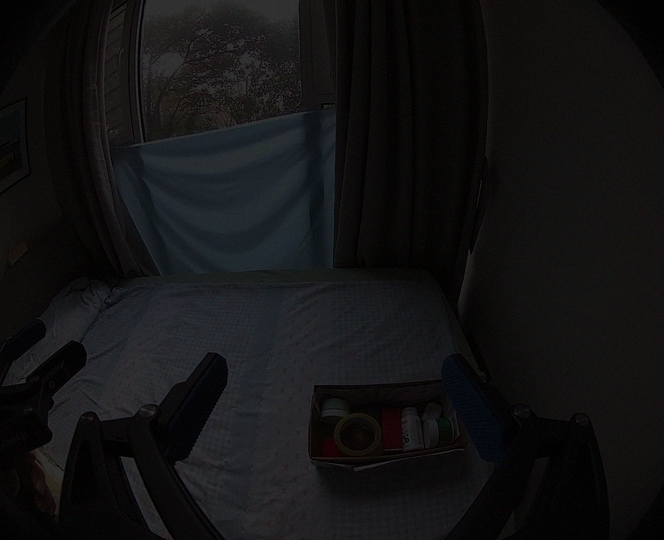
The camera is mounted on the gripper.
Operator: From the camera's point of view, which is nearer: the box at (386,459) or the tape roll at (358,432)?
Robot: the box
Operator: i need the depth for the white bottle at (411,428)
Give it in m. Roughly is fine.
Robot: 0.45 m
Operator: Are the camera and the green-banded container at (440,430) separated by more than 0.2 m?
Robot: yep
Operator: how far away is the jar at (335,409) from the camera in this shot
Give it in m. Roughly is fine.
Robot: 0.48 m
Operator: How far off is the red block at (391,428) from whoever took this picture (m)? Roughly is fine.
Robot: 0.46 m
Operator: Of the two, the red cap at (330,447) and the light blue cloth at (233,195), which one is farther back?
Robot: the light blue cloth
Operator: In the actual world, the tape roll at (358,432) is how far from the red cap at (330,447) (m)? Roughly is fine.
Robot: 0.08 m
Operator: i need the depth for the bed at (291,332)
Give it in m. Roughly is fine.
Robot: 0.74 m
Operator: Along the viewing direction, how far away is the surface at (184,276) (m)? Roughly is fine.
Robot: 0.99 m
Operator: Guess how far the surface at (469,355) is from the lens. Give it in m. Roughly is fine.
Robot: 0.64 m
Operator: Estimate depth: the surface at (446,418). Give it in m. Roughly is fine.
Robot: 0.46 m
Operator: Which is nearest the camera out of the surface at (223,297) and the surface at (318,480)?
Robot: the surface at (318,480)
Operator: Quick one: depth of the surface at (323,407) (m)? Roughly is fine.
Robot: 0.50 m
